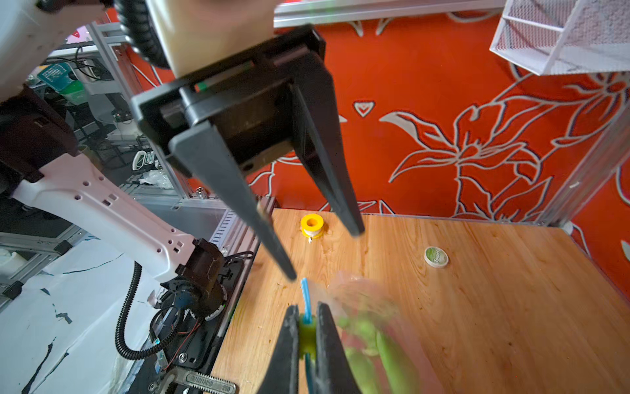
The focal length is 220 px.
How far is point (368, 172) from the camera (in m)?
0.582
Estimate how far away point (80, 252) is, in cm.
57.8
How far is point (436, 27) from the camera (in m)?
0.382
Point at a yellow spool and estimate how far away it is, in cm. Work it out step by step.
Pixel: (311, 223)
Edge pixels: (307, 215), (318, 237)
Span in the image = sqrt((318 - 307)**2 + (237 - 215)**2) = 25 px
Physical span ~ 6.1 cm
Depth = focal length * physical span / span in the image = 220 * 6.1 / 25 = 53.7 cm
